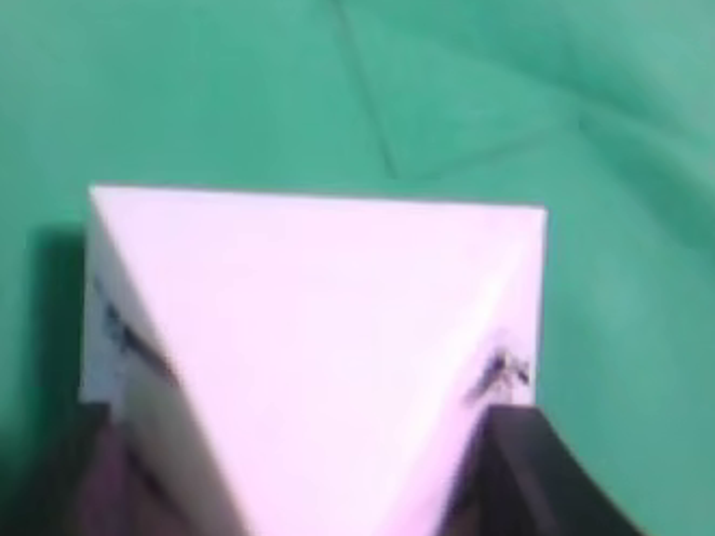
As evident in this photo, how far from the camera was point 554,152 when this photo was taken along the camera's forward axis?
170 mm

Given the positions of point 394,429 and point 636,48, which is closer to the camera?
point 394,429

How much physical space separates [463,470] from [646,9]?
0.306 ft

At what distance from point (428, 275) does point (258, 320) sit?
0.82 inches

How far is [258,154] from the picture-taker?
172 mm

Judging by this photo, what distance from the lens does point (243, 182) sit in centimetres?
17.2

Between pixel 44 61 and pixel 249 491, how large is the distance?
89mm

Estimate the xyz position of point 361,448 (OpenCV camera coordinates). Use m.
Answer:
(0.000, 0.020, 0.119)

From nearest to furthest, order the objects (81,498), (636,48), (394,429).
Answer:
(81,498), (394,429), (636,48)

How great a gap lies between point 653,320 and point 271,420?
0.260 ft

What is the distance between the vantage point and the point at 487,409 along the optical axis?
0.118 meters

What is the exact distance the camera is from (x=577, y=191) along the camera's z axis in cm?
17.0

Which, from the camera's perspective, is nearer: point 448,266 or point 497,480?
point 497,480

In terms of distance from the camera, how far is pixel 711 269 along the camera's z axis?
171 mm

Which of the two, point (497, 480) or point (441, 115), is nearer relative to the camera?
point (497, 480)

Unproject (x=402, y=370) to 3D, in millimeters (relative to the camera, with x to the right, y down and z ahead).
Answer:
(5, 11, 121)

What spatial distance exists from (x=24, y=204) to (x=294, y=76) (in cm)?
5.0

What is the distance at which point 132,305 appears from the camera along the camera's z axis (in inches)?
4.80

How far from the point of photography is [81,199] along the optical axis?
6.81 inches

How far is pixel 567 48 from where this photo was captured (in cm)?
16.7

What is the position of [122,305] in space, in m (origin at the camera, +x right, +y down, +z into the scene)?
(-0.028, 0.004, 0.124)

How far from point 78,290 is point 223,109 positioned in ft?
0.127

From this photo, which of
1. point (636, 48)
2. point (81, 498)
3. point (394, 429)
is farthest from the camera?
point (636, 48)
